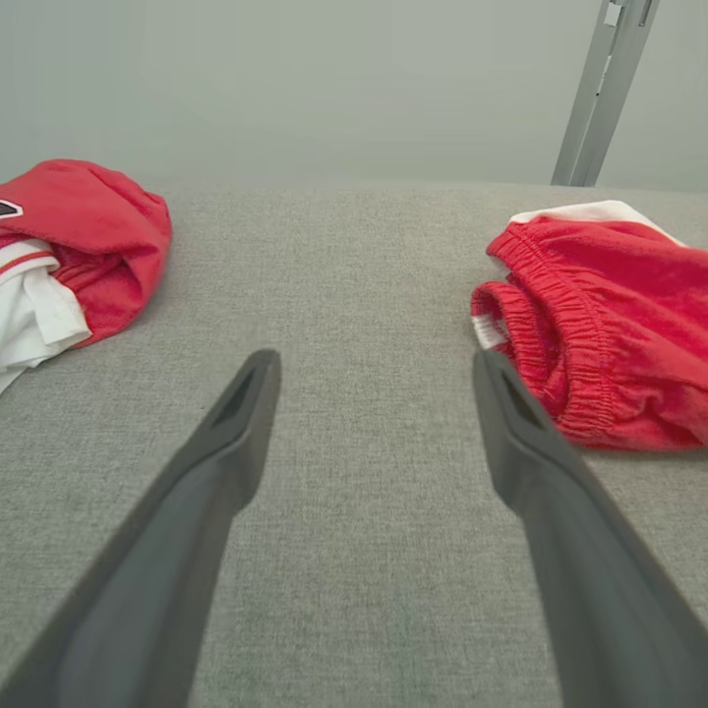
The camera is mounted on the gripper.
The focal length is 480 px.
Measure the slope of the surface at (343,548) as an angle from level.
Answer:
0°.
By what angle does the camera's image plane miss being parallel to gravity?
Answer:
46°.
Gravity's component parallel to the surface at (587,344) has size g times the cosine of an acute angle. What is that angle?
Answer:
75°.
